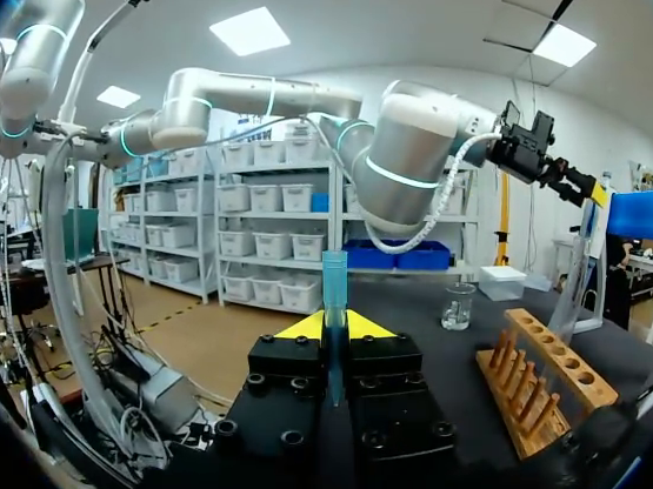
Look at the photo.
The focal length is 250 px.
The spot at (x=475, y=208) — depth? 2.01 m
What is the depth value of the spot at (x=147, y=259)? 2.70 m
Compute the depth of the spot at (x=273, y=274) in camera coordinates. 2.44 m
Checking: how far is the spot at (x=467, y=60) from my camera right now? 1.75 m
From this vantage point, how far off is the spot at (x=204, y=172)? 2.28 m
